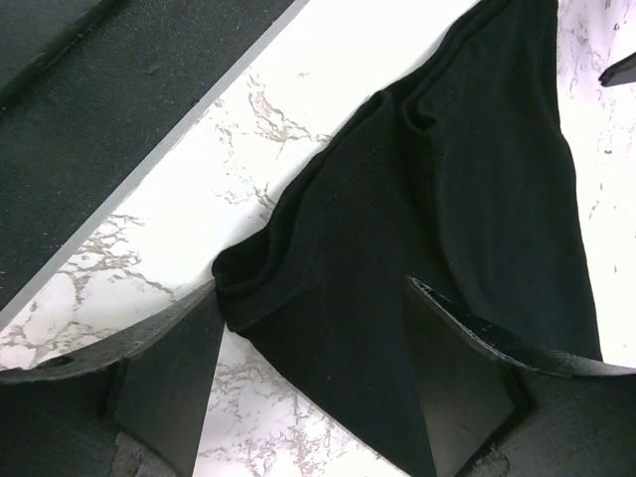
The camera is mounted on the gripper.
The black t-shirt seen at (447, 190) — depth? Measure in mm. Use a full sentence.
The distance from the camera to the black t-shirt seen at (447, 190) is 203 millimetres.
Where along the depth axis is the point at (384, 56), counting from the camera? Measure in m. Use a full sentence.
The depth of the point at (384, 56) is 0.164 metres.
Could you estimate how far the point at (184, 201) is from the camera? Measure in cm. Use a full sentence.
The z-distance from the camera to the point at (184, 201) is 13.4 centimetres.
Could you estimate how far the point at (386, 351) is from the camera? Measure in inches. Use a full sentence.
Along the camera's viewing axis, the point at (386, 351) is 8.3 inches out.
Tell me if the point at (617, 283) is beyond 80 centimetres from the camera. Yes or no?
no
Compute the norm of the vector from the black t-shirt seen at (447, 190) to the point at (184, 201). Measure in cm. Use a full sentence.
As the crow flies, the black t-shirt seen at (447, 190) to the point at (184, 201) is 13.4 centimetres.
